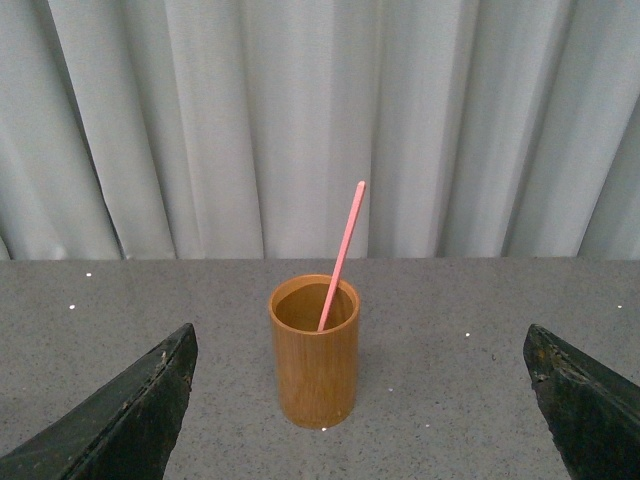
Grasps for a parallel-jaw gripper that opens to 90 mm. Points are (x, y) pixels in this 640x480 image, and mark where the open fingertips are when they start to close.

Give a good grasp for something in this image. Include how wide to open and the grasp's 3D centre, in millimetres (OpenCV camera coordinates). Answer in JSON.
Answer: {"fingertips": [[268, 291], [365, 296]], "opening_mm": 90, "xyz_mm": [-4, 45, 368]}

